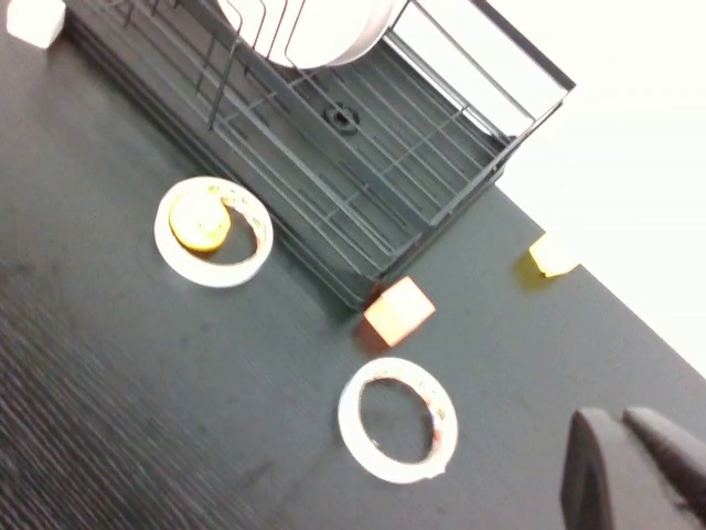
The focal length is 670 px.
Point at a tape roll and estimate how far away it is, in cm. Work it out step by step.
Position in the image: (386, 468)
Opposite edges: (382, 358), (413, 481)
Size in pixels = sqrt((413 - 382)^2 + (481 - 358)^2) = 127 px
Physical size: about 9.8 cm
Depth = focal length * physical size / size in pixels = 670 * 9.8 / 127 = 51.7 cm
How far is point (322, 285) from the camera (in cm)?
57.8
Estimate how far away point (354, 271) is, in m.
0.563
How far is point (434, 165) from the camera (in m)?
0.693
